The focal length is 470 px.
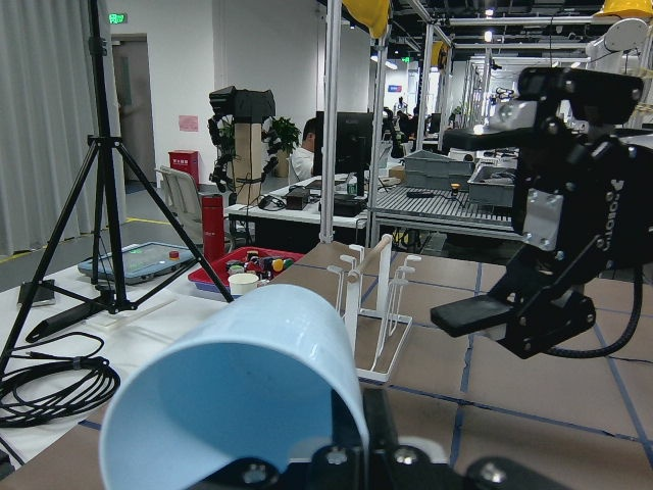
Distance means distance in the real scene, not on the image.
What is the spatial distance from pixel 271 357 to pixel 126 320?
100.9cm

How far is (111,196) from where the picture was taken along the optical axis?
3.304ft

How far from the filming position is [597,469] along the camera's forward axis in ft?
1.922

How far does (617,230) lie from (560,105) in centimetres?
8.1

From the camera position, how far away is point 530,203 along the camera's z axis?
26.8cm

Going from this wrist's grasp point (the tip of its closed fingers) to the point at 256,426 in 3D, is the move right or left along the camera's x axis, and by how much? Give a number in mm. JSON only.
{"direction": "left", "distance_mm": 42}

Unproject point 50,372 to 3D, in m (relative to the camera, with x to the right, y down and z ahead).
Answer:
(-0.512, 0.230, 0.868)

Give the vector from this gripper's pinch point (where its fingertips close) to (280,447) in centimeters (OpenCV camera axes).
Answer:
(-3.1, 2.0, 2.3)

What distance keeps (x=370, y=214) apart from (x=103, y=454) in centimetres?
192.7

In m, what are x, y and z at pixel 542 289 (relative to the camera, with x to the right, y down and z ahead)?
(0.123, 0.024, 0.274)

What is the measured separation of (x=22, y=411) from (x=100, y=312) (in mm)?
384

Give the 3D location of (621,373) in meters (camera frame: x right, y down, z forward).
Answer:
(0.498, 0.214, 0.803)

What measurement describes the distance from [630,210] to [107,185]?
0.976m

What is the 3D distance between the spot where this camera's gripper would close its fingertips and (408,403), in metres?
0.582

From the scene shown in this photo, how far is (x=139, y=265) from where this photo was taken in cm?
136.0

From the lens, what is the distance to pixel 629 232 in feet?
0.879

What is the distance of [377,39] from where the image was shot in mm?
1830

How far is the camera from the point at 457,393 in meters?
0.732

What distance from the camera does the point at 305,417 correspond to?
7.64 inches

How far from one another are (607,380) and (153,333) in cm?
88.7

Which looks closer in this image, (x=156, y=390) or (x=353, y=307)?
(x=156, y=390)

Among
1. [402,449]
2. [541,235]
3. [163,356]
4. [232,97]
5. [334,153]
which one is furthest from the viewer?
[232,97]

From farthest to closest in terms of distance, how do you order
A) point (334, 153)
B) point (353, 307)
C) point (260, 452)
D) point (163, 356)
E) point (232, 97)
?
point (232, 97)
point (334, 153)
point (353, 307)
point (260, 452)
point (163, 356)

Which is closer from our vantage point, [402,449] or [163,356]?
[402,449]

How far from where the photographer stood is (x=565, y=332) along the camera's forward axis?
291mm

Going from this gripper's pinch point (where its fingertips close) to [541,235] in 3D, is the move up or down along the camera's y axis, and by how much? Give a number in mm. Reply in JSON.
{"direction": "up", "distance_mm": 64}

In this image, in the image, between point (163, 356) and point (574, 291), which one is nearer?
point (163, 356)
